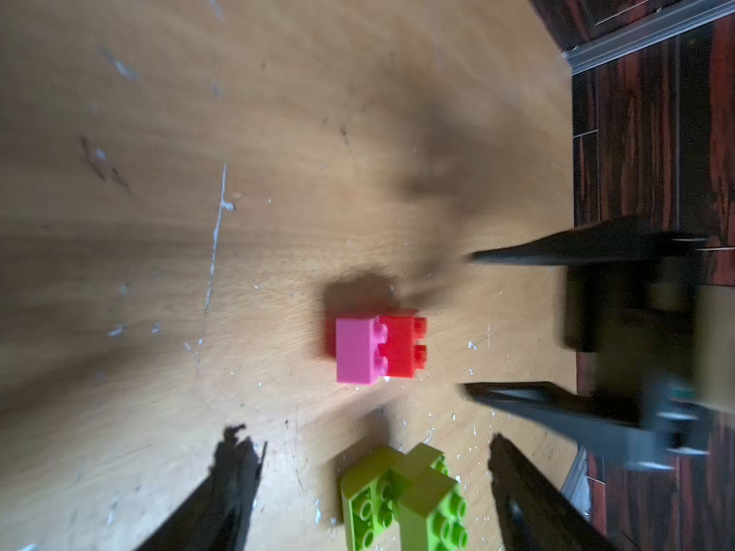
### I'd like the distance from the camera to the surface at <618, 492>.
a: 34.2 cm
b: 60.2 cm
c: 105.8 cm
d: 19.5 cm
b

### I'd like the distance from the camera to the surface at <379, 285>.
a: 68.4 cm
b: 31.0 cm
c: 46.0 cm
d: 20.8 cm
d

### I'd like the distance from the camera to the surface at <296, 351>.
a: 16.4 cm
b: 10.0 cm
a

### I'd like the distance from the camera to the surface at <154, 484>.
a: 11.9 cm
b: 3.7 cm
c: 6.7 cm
a

